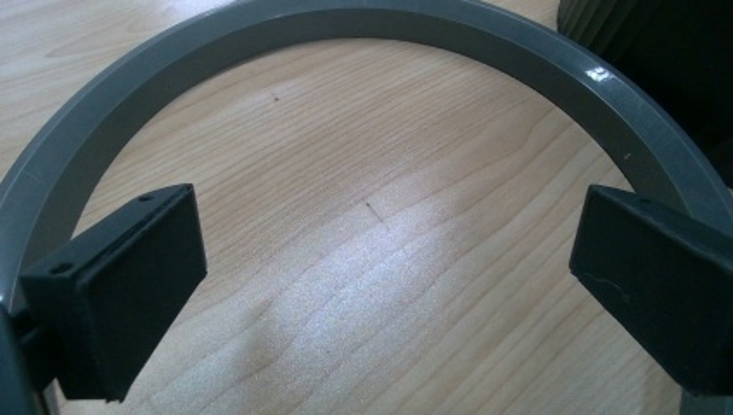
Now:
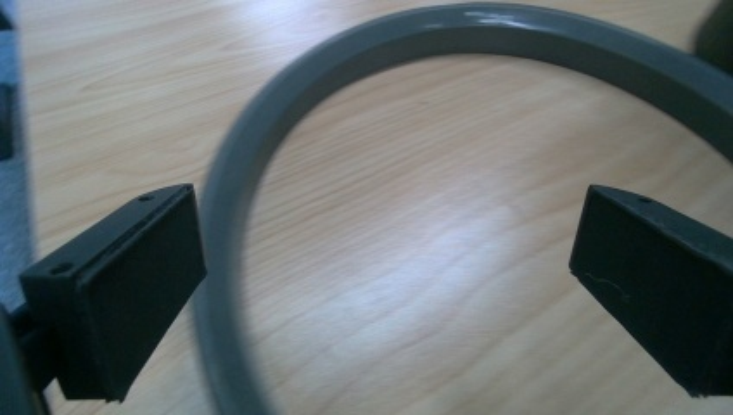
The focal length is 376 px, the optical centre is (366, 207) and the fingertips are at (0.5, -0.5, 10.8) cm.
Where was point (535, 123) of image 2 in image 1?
[396, 110]
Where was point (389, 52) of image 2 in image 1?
[236, 46]
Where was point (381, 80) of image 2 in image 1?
[232, 77]
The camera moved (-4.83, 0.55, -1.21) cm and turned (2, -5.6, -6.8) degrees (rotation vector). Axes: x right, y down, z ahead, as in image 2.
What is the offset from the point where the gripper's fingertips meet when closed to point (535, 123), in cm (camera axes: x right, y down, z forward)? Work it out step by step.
Match in image 1: (396, 110)
Lens distortion: small
With the camera's turn undone = (396, 110) rotated by (-2, 5.6, 6.8) degrees = (444, 129)
Shift in x = 444 - 535 = -91 px
Pixels from centre = 444 - 366 = 78 px
Depth = (focal length * move right - pixels from centre * move ahead) / shift = (376 * (-4.83) - 78 * (-1.21)) / (-91) = (-1816.08 - (-94.38)) / (-91) = -1721.7 / (-91) = 18.9 cm
Right of the camera = (x - centre x) * depth / focal length = (535 - 366) * 18.9 / 376 = 8.5 cm
Down from the camera = (y - centre y) * depth / focal length = (123 - 207) * 18.9 / 376 = -4.2 cm
Offset = (right, down, depth) - fingertips = (8.5, -4.2, 18.9) - (0.5, -0.5, 10.8) = (8.0, -3.7, 8.1) cm
Would the fingertips close on that exact spot? no
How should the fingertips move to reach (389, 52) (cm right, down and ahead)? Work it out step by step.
Match in image 1: (236, 46)
Lens distortion: small
With the camera's turn undone = (236, 46) rotated by (-2, 5.6, 6.8) degrees = (296, 54)
Shift in x = 296 - 389 = -93 px
Pixels from centre = 296 - 366 = -70 px
Depth = (focal length * move right - pixels from centre * move ahead) / shift = (376 * (-4.83) - (-70) * (-1.21)) / (-93) = (-1816.08 - 84.7) / (-93) = -1900.78 / (-93) = 20.4 cm
Right of the camera = (x - centre x) * depth / focal length = (389 - 366) * 20.4 / 376 = 1.2 cm
Down from the camera = (y - centre y) * depth / focal length = (52 - 207) * 20.4 / 376 = -8.4 cm
Offset = (right, down, depth) - fingertips = (1.2, -8.4, 20.4) - (0.5, -0.5, 10.8) = (0.7, -7.9, 9.6) cm
Would the fingertips close on that exact spot? no
